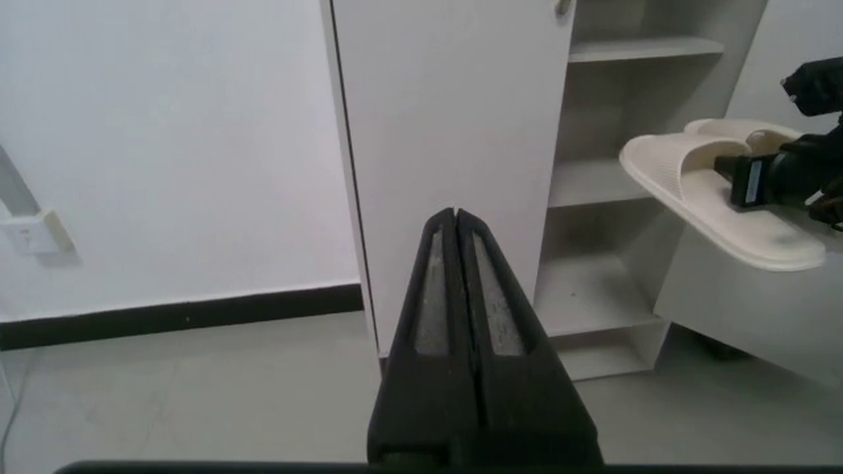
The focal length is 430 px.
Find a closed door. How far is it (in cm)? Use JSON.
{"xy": [448, 119], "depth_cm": 42.6}
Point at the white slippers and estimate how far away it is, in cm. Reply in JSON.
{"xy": [713, 178], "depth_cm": 35.1}
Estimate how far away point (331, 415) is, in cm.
66.8
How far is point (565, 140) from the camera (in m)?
0.719
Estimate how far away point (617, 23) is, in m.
0.631
